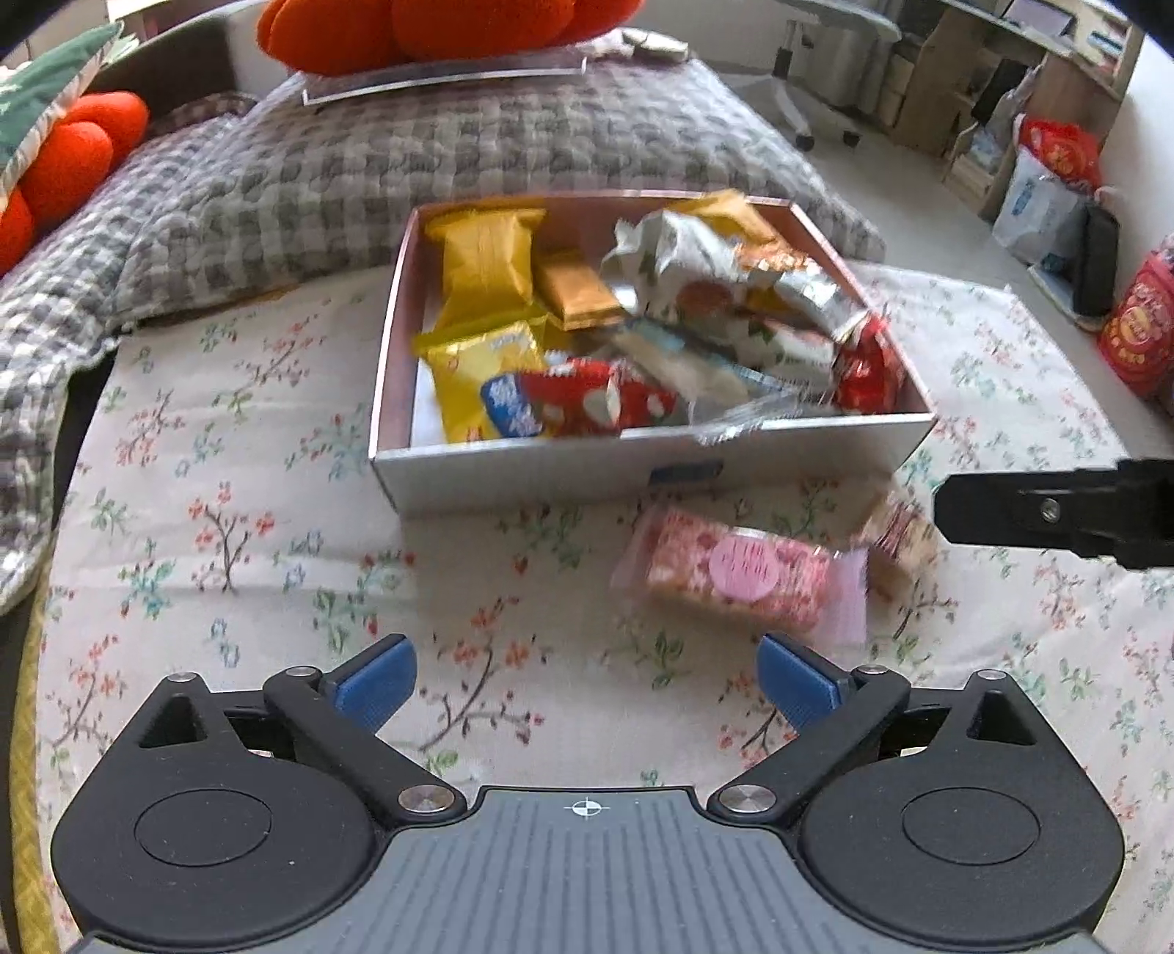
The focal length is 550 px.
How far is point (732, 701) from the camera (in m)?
0.204
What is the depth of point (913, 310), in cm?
34.8
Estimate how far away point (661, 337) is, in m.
0.244
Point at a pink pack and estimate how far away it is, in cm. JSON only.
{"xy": [805, 591], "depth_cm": 19.8}
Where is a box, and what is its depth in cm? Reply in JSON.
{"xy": [425, 475], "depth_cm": 20.8}
